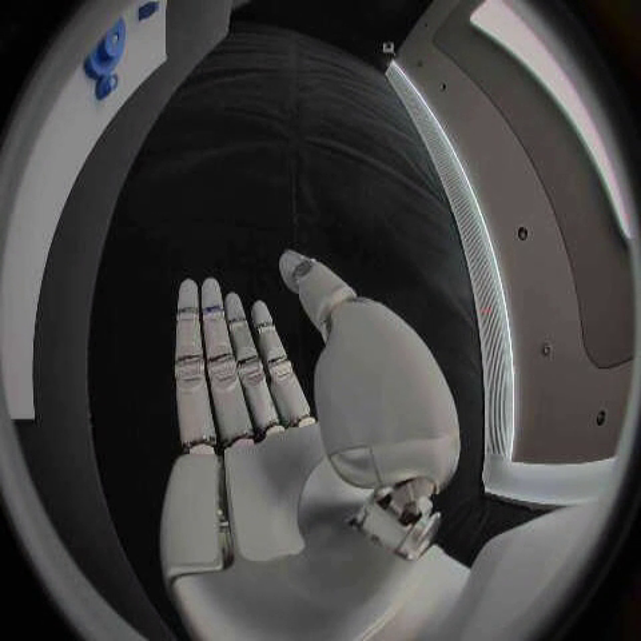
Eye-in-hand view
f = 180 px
> What's the depth to the surface at (234, 132) (m)?
roughly 0.587 meters
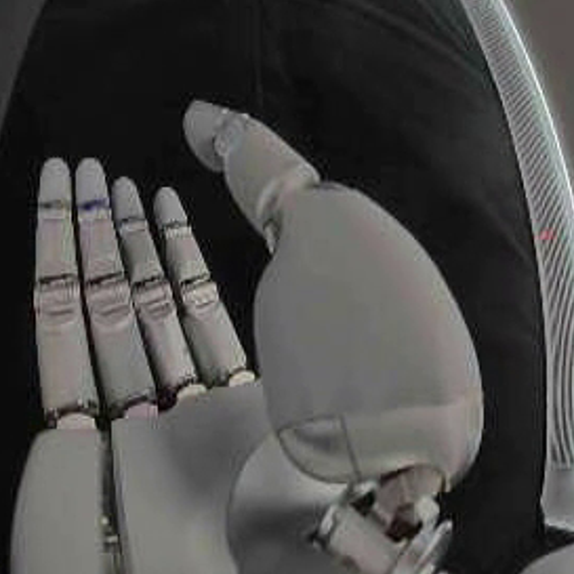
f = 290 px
> What's the depth to the surface at (280, 5) (m)?
roughly 0.672 meters
